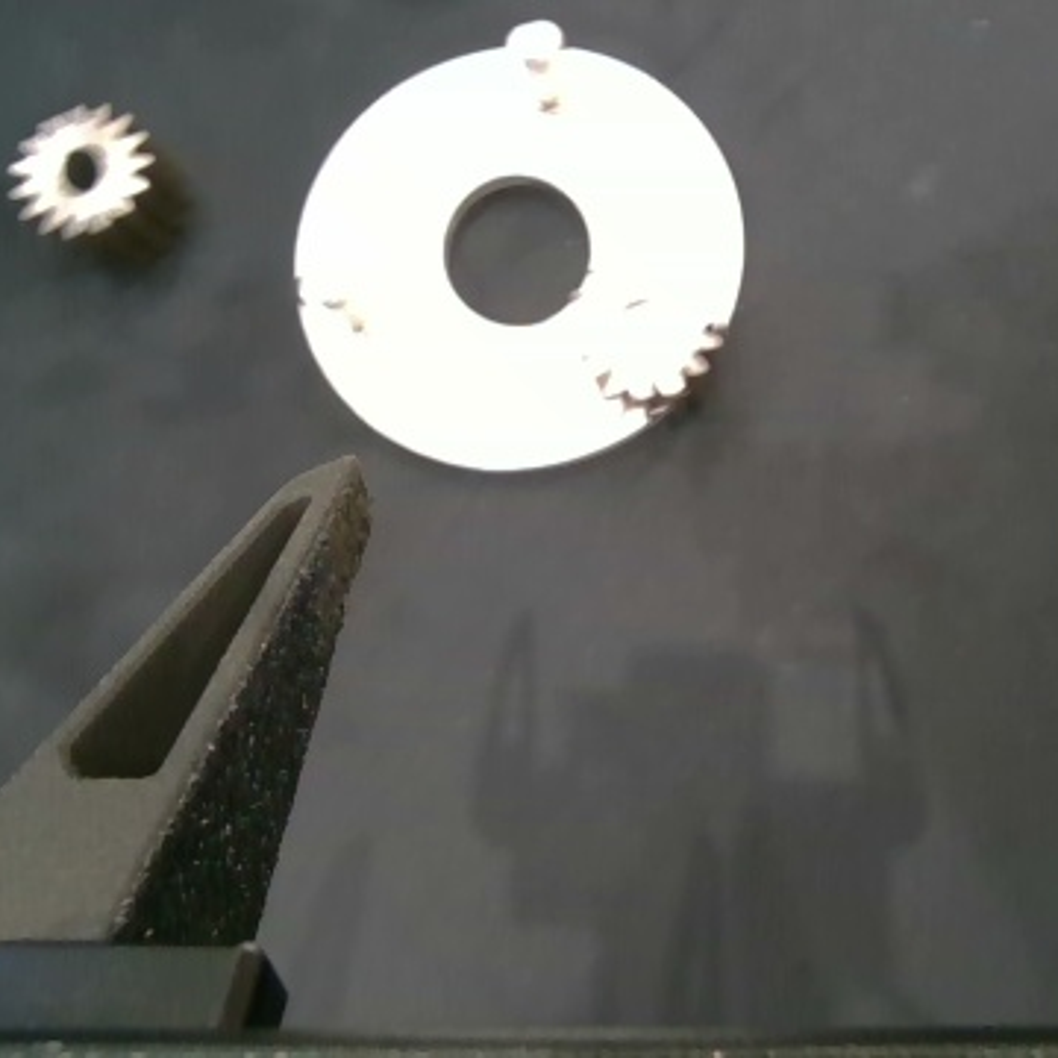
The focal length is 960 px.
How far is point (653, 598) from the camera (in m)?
0.289
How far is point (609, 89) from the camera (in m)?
0.301
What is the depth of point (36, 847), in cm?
7.1
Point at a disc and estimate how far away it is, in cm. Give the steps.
Pixel: (518, 251)
Endpoints: (298, 258), (742, 258)
Apparent size = 742 - 298 = 444 px
True size ≈ 14.0 cm
Distance = focal length · true size / apparent size = 960 · 14.0 / 444 = 30.3 cm
